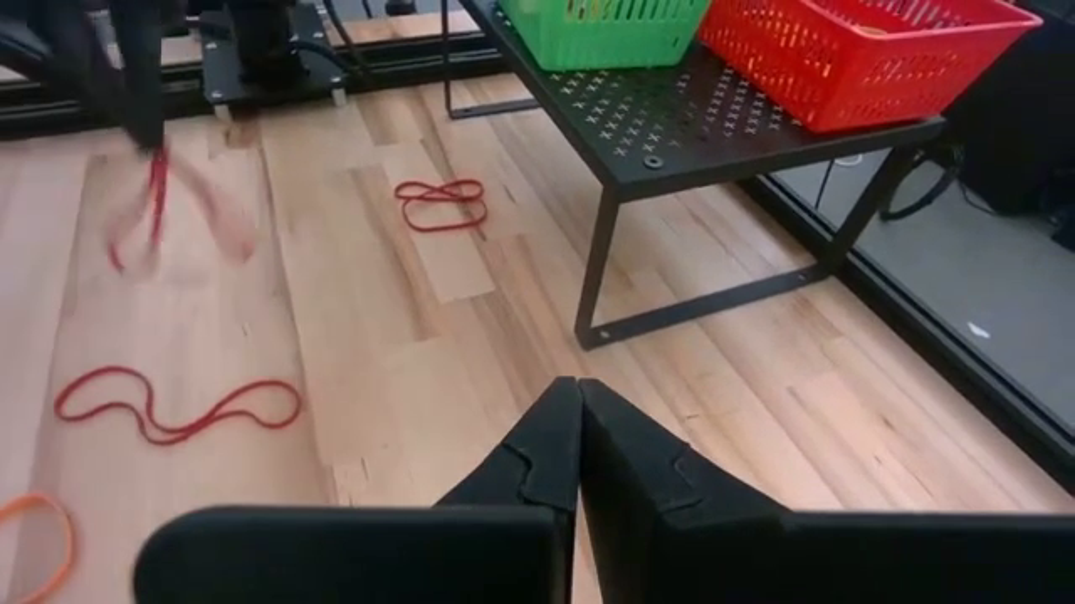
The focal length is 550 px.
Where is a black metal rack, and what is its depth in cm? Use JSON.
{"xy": [674, 128], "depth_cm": 28.6}
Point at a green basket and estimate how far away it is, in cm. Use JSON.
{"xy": [583, 34], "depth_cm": 29.8}
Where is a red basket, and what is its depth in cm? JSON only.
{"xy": [860, 61], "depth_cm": 24.7}
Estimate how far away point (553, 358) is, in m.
0.350
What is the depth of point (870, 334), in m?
0.382
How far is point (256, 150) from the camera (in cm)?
48.0
